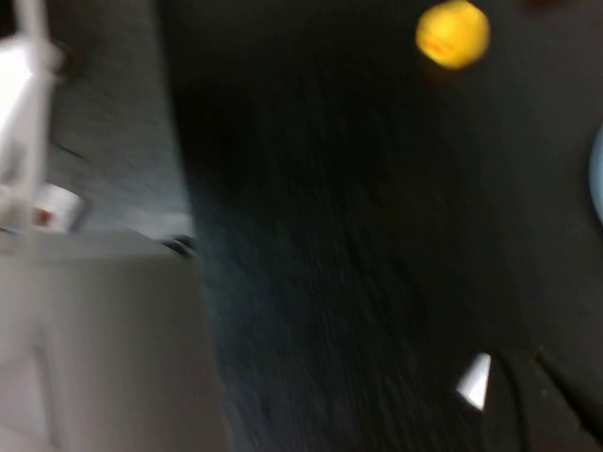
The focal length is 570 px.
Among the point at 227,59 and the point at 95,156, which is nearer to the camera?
the point at 227,59

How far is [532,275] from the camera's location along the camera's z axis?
0.46m

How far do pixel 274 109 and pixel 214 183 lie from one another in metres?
0.09

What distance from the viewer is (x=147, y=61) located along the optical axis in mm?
1362

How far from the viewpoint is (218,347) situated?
19.07 inches

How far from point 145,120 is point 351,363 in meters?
1.02

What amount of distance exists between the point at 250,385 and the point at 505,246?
240mm

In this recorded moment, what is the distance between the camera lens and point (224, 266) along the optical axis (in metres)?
0.50

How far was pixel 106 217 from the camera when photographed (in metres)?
1.31

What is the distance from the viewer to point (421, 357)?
0.46 metres

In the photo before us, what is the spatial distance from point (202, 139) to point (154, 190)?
0.81 m

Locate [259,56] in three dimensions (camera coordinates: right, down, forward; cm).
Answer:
(-3.2, -16.6, 53.6)

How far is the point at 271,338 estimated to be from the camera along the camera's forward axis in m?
0.48

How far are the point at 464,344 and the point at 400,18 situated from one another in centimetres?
29.5

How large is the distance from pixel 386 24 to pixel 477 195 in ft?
0.59

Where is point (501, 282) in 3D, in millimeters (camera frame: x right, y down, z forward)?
(168, 40, 465)

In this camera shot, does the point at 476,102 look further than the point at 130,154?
No

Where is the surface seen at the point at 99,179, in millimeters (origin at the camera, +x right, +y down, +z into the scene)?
(-452, -126, 1328)

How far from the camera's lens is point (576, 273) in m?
0.46

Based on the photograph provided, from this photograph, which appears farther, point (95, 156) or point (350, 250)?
point (95, 156)

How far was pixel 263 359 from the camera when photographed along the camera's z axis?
0.47 m
